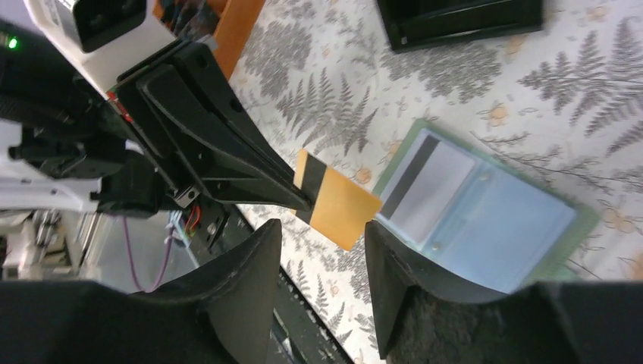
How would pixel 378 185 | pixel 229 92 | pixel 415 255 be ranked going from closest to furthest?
pixel 415 255 < pixel 229 92 < pixel 378 185

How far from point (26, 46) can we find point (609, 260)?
393 mm

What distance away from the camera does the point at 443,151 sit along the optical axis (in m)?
0.283

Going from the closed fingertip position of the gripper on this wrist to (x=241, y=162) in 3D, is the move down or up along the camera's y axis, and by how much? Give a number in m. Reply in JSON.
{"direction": "up", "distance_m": 0.033}

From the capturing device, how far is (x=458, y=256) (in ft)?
0.875

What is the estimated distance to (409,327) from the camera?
2.57 inches

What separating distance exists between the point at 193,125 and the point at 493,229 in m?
0.225

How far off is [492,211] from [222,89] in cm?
21.5

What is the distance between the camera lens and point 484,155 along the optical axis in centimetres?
26.9

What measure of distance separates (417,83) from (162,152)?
0.233m

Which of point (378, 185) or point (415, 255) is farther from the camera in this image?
point (378, 185)

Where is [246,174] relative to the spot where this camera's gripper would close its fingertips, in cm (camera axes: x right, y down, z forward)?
(-5.2, -2.6, 7.1)

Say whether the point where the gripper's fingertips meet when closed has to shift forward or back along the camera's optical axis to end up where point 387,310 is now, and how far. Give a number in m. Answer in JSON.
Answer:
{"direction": "back", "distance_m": 0.060}

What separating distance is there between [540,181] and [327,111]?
22.6 cm

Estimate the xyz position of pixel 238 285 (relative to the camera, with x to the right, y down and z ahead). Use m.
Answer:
(-0.020, 0.023, 0.075)

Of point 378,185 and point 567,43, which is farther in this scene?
point 378,185

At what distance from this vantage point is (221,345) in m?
0.062

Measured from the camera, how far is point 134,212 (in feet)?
1.469

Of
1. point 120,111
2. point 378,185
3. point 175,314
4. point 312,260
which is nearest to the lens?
point 175,314

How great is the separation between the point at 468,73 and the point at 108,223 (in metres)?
0.845

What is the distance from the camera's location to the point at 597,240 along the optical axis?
221 millimetres

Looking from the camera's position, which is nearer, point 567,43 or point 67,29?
point 67,29

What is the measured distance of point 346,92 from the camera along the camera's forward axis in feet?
1.203

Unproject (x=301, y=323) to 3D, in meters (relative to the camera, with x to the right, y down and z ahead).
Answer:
(-0.027, 0.158, 0.376)

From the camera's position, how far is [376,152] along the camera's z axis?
13.20 inches

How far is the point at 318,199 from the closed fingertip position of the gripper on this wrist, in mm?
56

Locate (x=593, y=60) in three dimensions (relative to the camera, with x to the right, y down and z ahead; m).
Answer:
(0.191, -0.089, 0.231)
